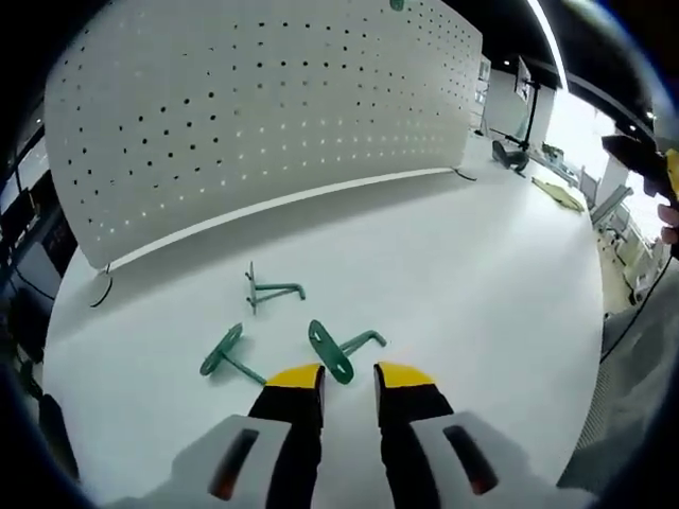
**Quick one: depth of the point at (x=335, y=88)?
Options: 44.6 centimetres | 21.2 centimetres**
21.2 centimetres

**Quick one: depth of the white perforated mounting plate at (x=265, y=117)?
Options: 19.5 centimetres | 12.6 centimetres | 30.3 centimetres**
19.5 centimetres

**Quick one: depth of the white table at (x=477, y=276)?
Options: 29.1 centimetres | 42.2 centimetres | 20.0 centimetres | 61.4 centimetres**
20.0 centimetres

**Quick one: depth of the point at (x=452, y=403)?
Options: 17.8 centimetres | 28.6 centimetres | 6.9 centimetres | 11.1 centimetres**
11.1 centimetres

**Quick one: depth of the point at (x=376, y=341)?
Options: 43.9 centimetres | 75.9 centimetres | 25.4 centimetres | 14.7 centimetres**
14.7 centimetres

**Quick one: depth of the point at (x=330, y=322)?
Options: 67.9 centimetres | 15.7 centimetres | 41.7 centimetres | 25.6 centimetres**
15.7 centimetres

